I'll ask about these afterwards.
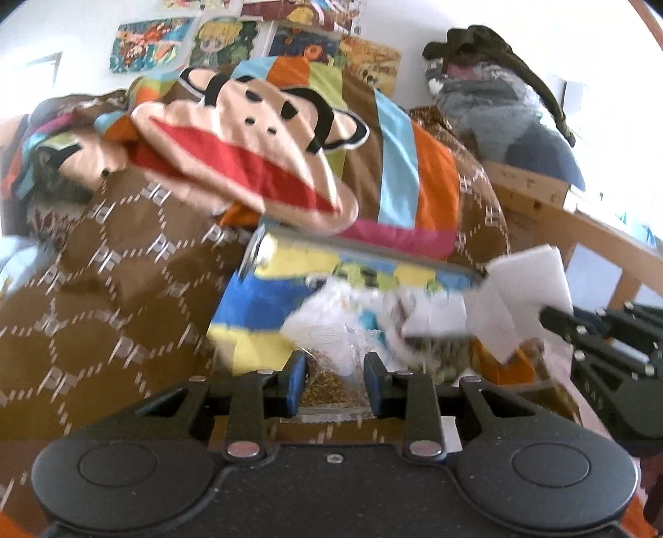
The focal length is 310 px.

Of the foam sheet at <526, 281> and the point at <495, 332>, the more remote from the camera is the point at <495, 332>.
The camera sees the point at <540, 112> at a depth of thirty inches.
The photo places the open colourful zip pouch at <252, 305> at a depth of twelve inches.
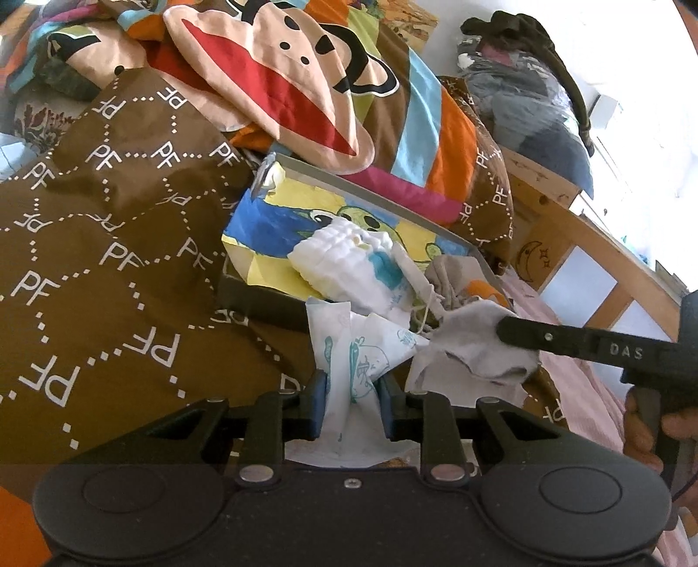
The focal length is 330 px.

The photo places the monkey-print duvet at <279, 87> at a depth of thirteen inches.
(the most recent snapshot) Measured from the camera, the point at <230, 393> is seven inches away.
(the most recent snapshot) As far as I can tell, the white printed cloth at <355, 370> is five inches from the camera.
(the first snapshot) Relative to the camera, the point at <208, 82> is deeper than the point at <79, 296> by six inches.
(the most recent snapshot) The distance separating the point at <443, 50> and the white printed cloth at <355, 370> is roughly fifty-five inches.
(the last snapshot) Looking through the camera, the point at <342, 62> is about fifteen inches away.
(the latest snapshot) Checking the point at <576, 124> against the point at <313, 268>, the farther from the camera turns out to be the point at <576, 124>.
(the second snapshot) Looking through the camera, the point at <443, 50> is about thirty-nine inches away.
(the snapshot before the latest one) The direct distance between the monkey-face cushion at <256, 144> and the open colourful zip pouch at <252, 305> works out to nine inches.
